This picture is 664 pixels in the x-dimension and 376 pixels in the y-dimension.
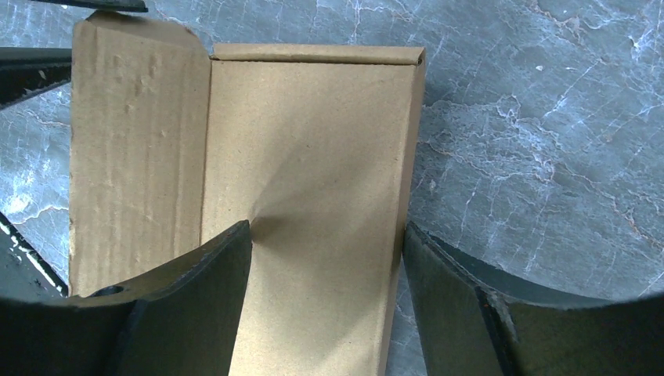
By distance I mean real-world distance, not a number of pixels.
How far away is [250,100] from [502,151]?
122mm

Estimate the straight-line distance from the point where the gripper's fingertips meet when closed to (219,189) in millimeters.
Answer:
51

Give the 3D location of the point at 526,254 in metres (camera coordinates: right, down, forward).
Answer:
(0.097, 0.033, 0.167)

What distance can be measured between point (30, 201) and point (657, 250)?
1.267ft

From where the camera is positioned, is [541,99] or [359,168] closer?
[359,168]

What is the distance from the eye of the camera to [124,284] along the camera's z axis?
8.1 cm

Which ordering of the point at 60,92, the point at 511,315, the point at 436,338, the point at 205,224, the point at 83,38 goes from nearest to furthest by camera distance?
the point at 511,315 → the point at 436,338 → the point at 83,38 → the point at 205,224 → the point at 60,92

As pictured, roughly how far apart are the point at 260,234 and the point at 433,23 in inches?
5.27

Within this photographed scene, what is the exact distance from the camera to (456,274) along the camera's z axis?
0.087 metres

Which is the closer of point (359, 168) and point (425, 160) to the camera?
point (359, 168)

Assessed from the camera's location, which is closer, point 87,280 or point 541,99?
point 87,280

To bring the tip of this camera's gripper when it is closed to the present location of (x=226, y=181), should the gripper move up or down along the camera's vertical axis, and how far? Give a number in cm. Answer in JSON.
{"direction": "up", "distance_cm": 2.0}

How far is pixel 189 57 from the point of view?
0.142 m

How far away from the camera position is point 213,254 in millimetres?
103

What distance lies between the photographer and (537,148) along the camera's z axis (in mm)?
162

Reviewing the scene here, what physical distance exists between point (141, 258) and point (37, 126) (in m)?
0.178

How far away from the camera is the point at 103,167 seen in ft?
0.444

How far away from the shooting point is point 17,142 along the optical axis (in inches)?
9.82

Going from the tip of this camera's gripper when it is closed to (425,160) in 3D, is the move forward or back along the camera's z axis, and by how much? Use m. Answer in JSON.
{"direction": "forward", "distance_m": 0.026}

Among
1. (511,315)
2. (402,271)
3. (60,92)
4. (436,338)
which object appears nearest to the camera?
(511,315)

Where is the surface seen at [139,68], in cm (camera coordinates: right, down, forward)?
(-7.6, -4.8, 13.5)

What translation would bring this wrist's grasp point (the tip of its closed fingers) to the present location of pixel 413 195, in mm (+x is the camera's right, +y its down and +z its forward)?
(45, -13, 29)

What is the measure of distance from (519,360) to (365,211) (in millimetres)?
80

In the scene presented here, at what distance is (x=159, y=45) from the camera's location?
0.137m

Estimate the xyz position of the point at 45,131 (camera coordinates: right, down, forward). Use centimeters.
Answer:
(-20.6, -4.2, 24.2)

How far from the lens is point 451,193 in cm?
17.4

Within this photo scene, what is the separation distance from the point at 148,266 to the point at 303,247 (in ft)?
0.229
